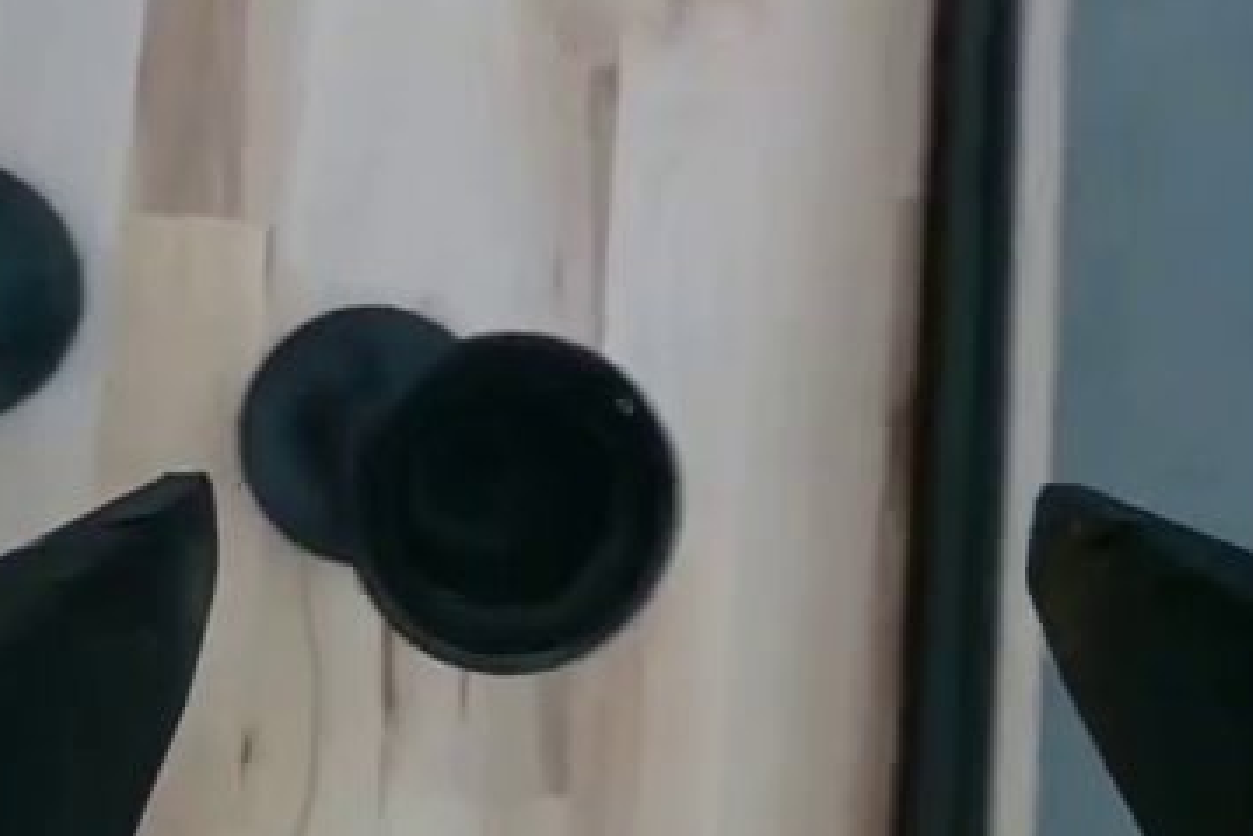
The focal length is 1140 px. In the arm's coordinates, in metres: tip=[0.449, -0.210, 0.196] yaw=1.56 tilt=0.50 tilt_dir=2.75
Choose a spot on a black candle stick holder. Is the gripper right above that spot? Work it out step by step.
Black candle stick holder: pixel (456, 456)
Where the gripper would land: (628, 525)
Error right in the image ~ -0.016 m
Error up in the image ~ 0.007 m
Image right, in the arm's axes = (cos(yaw), sin(yaw)) = (cos(1.56), sin(1.56)) = (0.011, 1.000)
Image up, in the arm's axes = (-sin(yaw), cos(yaw)) = (-1.000, 0.011)
Move = error right * image right + error up * image up = -0.016 * (0.011, 1.000) + 0.007 * (-1.000, 0.011) = (-0.007, -0.016) m
Goal = tip + move = (0.449, -0.210) + (-0.007, -0.016) = (0.442, -0.226) m
Distance to move = sqrt((-0.007)**2 + (-0.016)**2) = 0.017 m
Lined up (within 0.02 m)? 0.017 < 0.02, so yes
